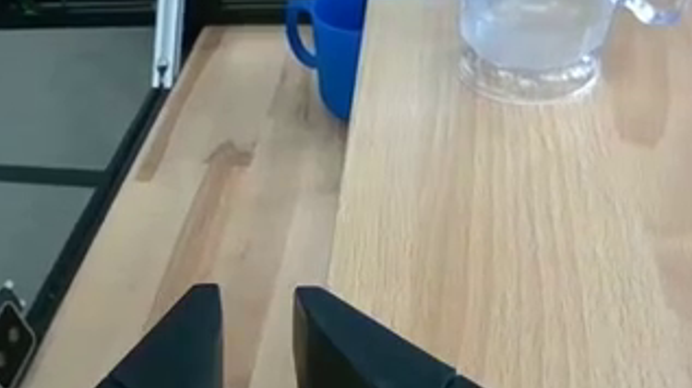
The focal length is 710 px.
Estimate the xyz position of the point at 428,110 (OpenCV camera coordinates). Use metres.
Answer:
(0.038, -0.041, 0.358)

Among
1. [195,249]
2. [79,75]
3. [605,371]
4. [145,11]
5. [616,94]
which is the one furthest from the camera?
[79,75]

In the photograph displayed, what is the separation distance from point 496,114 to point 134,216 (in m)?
0.288

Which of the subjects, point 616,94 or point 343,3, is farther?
point 343,3

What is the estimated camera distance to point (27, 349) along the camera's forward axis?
418 millimetres

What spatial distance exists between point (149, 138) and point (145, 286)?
0.536 feet

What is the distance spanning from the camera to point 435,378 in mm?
80

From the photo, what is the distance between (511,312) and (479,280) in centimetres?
1.8

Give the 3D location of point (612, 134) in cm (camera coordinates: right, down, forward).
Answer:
(11.3, -2.6, 33.5)

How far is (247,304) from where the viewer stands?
461 millimetres

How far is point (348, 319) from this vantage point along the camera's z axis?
0.315 ft

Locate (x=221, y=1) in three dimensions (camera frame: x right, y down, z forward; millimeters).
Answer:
(-129, -200, 724)

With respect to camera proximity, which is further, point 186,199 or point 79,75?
point 79,75

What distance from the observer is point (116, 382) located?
0.070 metres

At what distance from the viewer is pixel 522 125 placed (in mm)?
343

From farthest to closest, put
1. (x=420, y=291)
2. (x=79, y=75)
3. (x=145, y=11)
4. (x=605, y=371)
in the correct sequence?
(x=79, y=75), (x=145, y=11), (x=420, y=291), (x=605, y=371)

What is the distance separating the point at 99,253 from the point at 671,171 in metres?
0.356

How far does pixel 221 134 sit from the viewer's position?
0.590m

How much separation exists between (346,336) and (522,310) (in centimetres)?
18.9

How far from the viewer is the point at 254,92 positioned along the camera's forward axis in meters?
0.632

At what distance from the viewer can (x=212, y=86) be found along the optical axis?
0.643m

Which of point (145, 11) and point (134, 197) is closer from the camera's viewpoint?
point (134, 197)

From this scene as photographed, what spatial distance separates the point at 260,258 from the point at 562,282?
253mm
